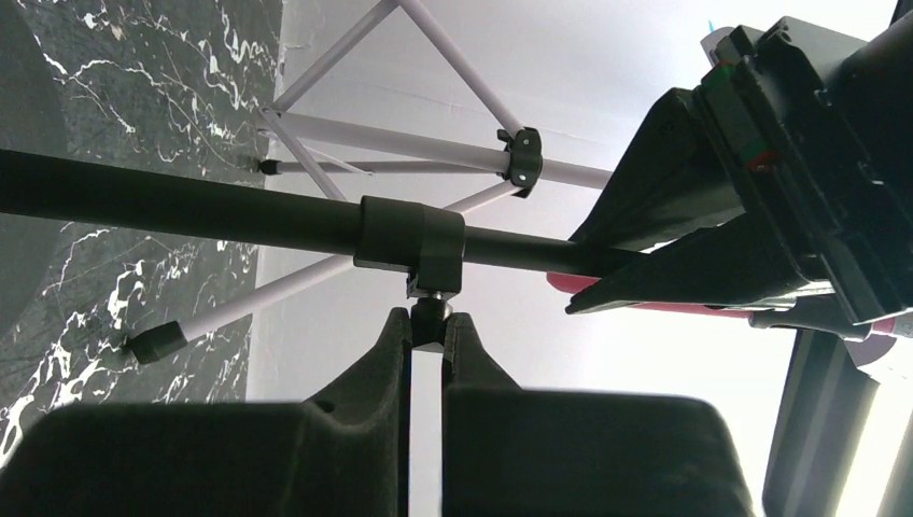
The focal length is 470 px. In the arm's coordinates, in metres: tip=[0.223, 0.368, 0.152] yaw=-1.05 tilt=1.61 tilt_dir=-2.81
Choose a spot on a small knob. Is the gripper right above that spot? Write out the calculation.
Small knob: pixel (429, 310)
Going straight down, the gripper lands: left of the image
Gap right in the image ≈ 0.013 m
Gap up in the image ≈ 0.003 m
Image right, in the arm's axes = (cos(yaw), sin(yaw)) = (cos(-1.05), sin(-1.05)) = (0.498, -0.867)
Image up, in the arm's axes = (-sin(yaw), cos(yaw)) = (0.867, 0.498)
Move = gap right × image right + gap up × image up = 0.013 × (0.498, -0.867) + 0.003 × (0.867, 0.498) = (0.009, -0.010) m
New position = tip + move = (0.223, 0.368) + (0.009, -0.010) = (0.232, 0.358) m
Distance to move = √(0.009² + (-0.010)²) = 0.013 m
Lined up (within 0.02 m)? 0.013 < 0.02, so yes
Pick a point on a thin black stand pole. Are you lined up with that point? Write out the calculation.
Thin black stand pole: pixel (194, 199)
Going straight down, the gripper lands: left of the image
Gap right in the image ≈ 0.034 m
Gap up in the image ≈ -0.011 m
Image right, in the arm's axes = (cos(yaw), sin(yaw)) = (cos(-1.05), sin(-1.05)) = (0.498, -0.867)
Image up, in the arm's axes = (-sin(yaw), cos(yaw)) = (0.867, 0.498)
Move = gap right × image right + gap up × image up = 0.034 × (0.498, -0.867) + (-0.011) × (0.867, 0.498) = (0.007, -0.035) m
New position = tip + move = (0.223, 0.368) + (0.007, -0.035) = (0.230, 0.333) m
Distance to move = √(0.007² + (-0.035)²) = 0.036 m
Lined up (within 0.02 m)? 0.036 ≥ 0.02, so no
